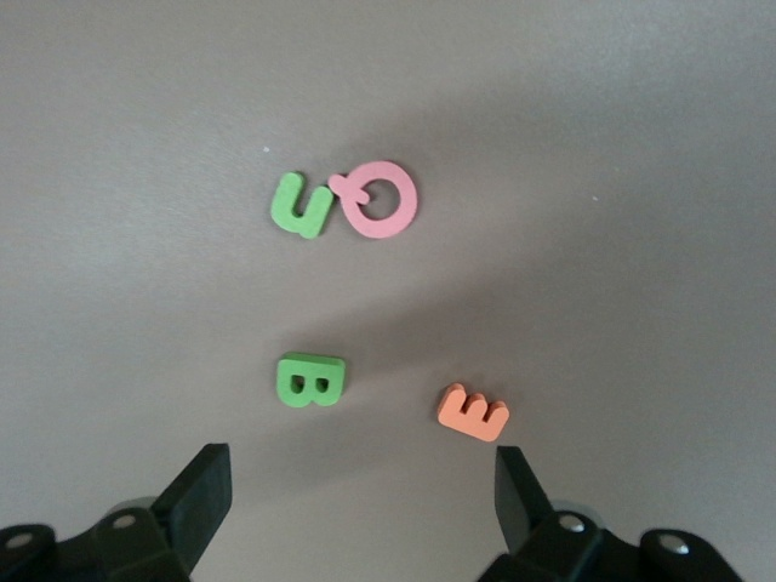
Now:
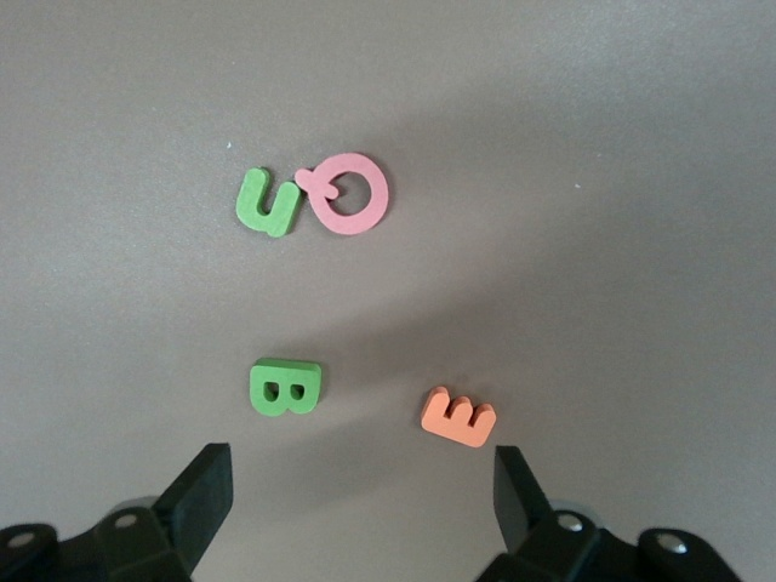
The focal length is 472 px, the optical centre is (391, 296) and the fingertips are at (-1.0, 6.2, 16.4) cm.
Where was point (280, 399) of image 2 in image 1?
[305, 391]
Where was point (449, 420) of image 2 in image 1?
[464, 415]
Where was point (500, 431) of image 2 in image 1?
[511, 427]
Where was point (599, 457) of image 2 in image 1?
[604, 455]
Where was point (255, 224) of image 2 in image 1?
[288, 226]
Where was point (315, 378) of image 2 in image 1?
[340, 373]
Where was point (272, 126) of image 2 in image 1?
[307, 132]
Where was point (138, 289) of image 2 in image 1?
[173, 283]
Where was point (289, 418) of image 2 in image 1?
[312, 410]
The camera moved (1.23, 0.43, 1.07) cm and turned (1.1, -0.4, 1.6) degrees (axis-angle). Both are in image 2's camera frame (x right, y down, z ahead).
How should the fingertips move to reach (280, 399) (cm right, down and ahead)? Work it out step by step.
Same point in image 1: (305, 391)
Lens distortion: small
Without the rotation = (305, 391) rotated by (-1.1, 0.4, -1.6) degrees = (311, 403)
Parallax in x = 311 − 280 = 31 px
Pixels from centre = 311 − 391 = -80 px
Depth = (focal length × move right − pixels from centre × move ahead) / parallax = (472 × 1.23 − (-80) × 1.07) / 31 = (580.56 − (-85.6)) / 31 = 666.16 / 31 = 21.5 cm
Right of the camera = (x − centre x) × depth / focal length = (280 − 391) × 21.5 / 472 = -5.1 cm
Down from the camera = (y − centre y) × depth / focal length = (399 − 296) × 21.5 / 472 = 4.7 cm
From the fingertips = (right, down, depth) − fingertips = (-5.1, 4.7, 21.5) − (-1.0, 6.2, 16.4) = (-4.1, -1.5, 5.1) cm
Would the fingertips close on that exact spot? no
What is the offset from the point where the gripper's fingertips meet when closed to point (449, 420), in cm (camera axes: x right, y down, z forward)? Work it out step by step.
Same point in image 1: (464, 415)
Lens distortion: small
Without the rotation = (464, 415) rotated by (-1.1, 0.4, -1.6) degrees = (471, 423)
Parallax in x = 471 − 449 = 22 px
Pixels from centre = 471 − 391 = 80 px
Depth = (focal length × move right − pixels from centre × move ahead) / parallax = (472 × 1.23 − 80 × 1.07) / 22 = (580.56 − 85.6) / 22 = 494.96 / 22 = 22.5 cm
Right of the camera = (x − centre x) × depth / focal length = (449 − 391) × 22.5 / 472 = 2.8 cm
Down from the camera = (y − centre y) × depth / focal length = (420 − 296) × 22.5 / 472 = 5.9 cm
From the fingertips = (right, down, depth) − fingertips = (2.8, 5.9, 22.5) − (-1.0, 6.2, 16.4) = (3.8, -0.3, 6.1) cm
Would the fingertips close on that exact spot? no
